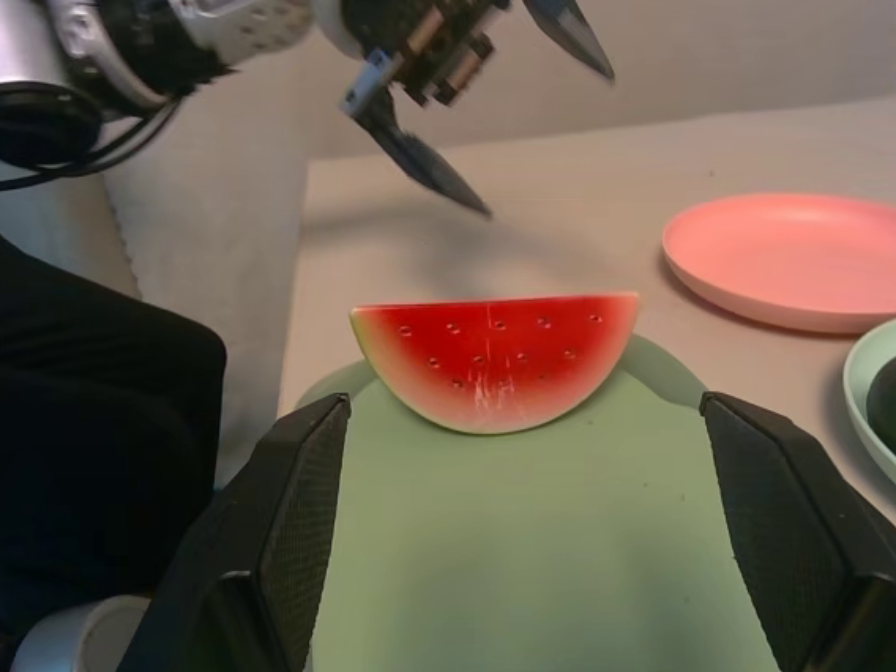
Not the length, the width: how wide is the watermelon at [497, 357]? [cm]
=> 6 centimetres
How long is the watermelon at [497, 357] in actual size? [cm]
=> 12 centimetres
